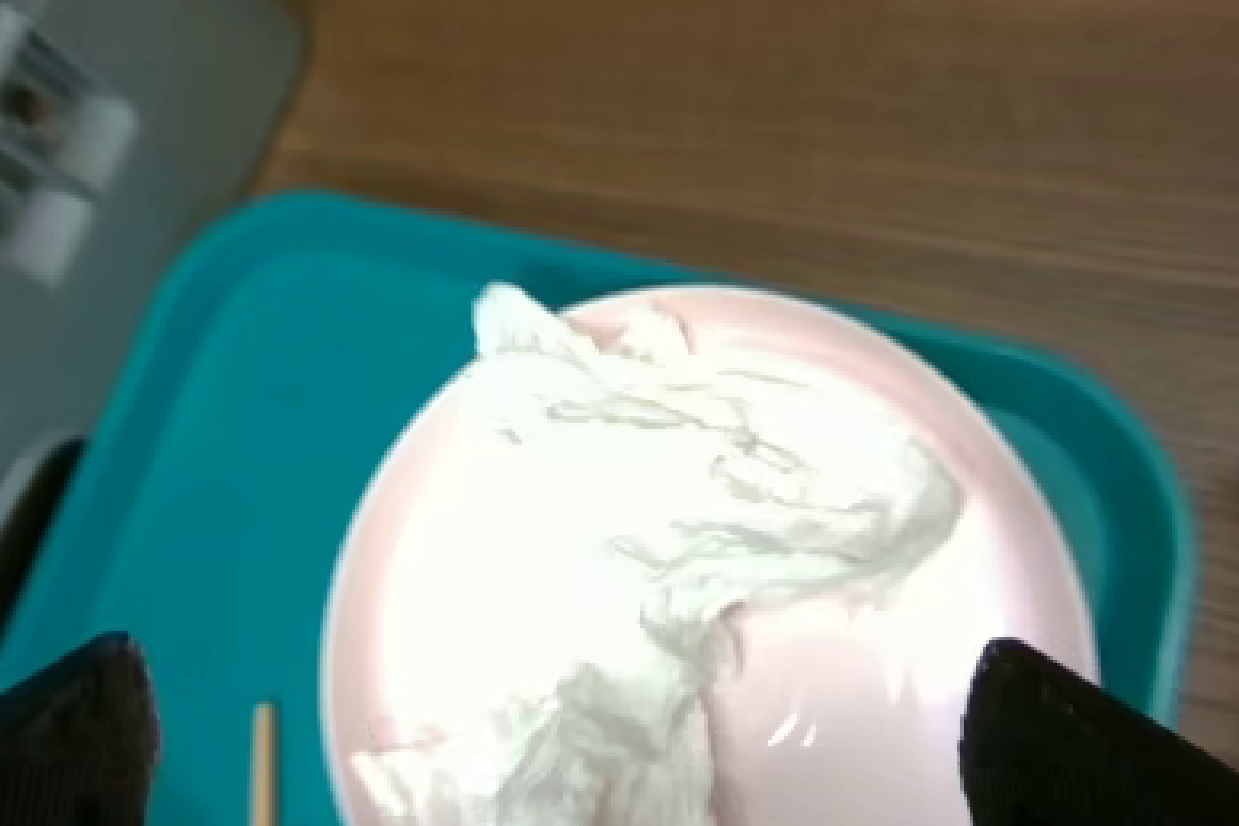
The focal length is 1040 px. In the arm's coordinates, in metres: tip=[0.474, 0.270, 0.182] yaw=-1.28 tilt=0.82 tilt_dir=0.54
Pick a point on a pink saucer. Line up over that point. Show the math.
Pink saucer: pixel (837, 705)
Spot straight below the gripper: (741, 699)
Gap right in the picture: about 0.023 m
Gap up in the picture: about -0.002 m
Picture right, in the arm's axes = (cos(yaw), sin(yaw)) = (cos(-1.28), sin(-1.28)) = (0.287, -0.958)
Picture up, in the arm's axes = (-sin(yaw), cos(yaw)) = (0.958, 0.287)
Move = gap right * picture right + gap up * picture up = 0.023 * (0.287, -0.958) + (-0.002) * (0.958, 0.287) = (0.005, -0.023) m
Goal = tip + move = (0.474, 0.270) + (0.005, -0.023) = (0.479, 0.247) m
Distance to move = sqrt(0.005^2 + (-0.023)^2) = 0.024 m
Already lined up (within 0.02 m)? 0.024 >= 0.02, so no
